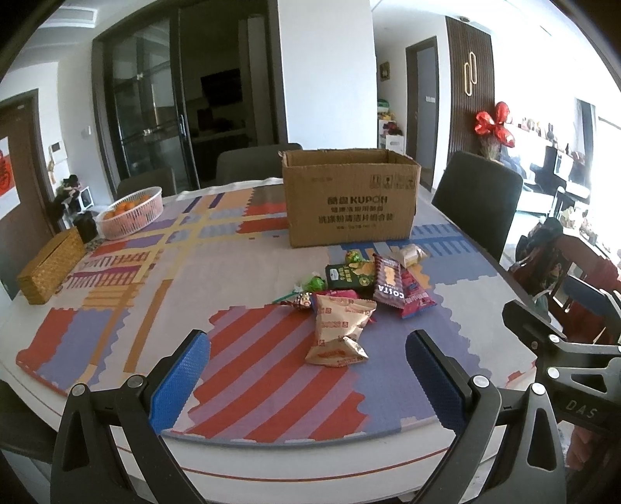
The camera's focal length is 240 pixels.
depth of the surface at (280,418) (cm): 20
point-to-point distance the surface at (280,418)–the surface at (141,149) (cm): 212
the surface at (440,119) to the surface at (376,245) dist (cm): 275
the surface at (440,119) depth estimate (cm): 210
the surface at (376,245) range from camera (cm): 43
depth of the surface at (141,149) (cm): 143
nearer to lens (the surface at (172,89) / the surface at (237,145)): surface at (172,89)
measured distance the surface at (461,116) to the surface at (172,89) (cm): 279
